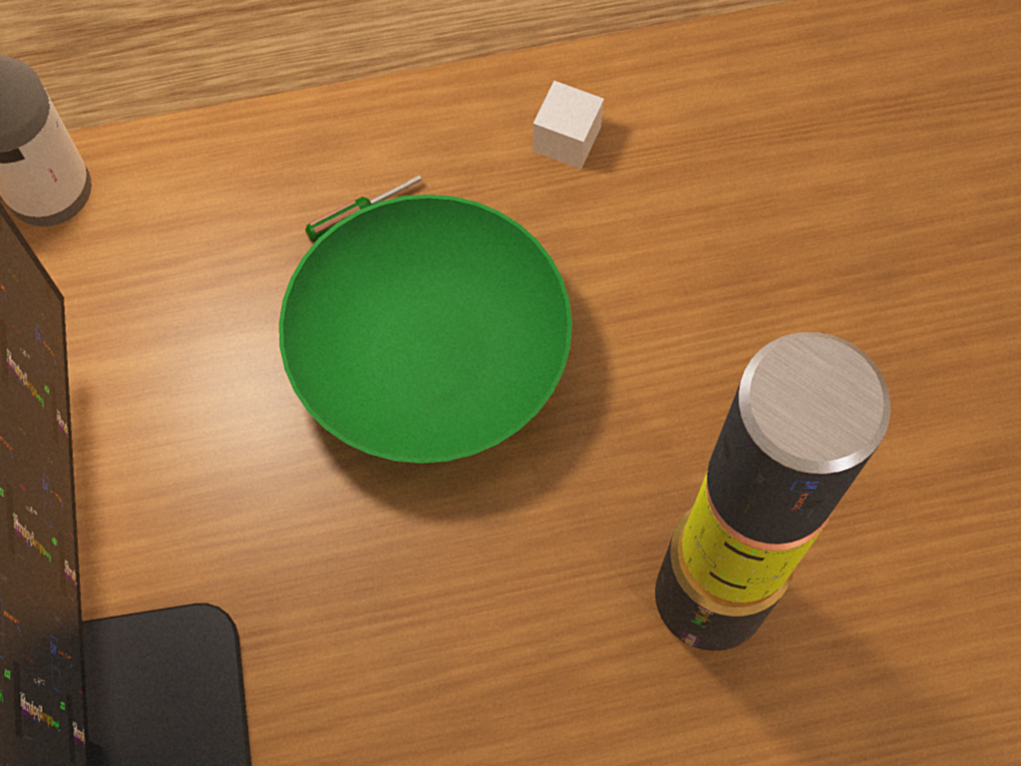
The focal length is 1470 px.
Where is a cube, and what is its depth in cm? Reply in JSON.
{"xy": [567, 125], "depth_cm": 105.0}
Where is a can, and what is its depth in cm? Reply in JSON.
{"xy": [797, 436], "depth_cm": 62.8}
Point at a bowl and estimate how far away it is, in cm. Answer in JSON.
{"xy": [425, 328], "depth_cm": 103.0}
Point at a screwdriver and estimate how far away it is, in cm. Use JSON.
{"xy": [349, 208], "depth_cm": 105.2}
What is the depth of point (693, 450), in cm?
100.0
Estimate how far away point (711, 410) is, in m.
1.011
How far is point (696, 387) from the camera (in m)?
1.017
